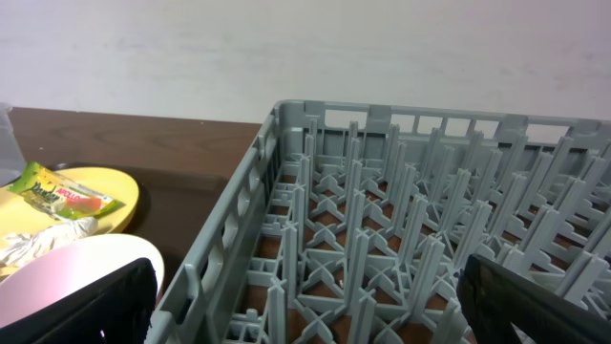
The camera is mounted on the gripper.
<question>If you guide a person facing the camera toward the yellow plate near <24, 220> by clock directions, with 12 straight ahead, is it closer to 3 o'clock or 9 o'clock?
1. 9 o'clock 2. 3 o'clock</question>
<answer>2</answer>
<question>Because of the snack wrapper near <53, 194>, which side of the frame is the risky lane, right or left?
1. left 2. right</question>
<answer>1</answer>
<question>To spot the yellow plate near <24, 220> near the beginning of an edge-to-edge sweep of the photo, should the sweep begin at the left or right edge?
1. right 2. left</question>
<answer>2</answer>
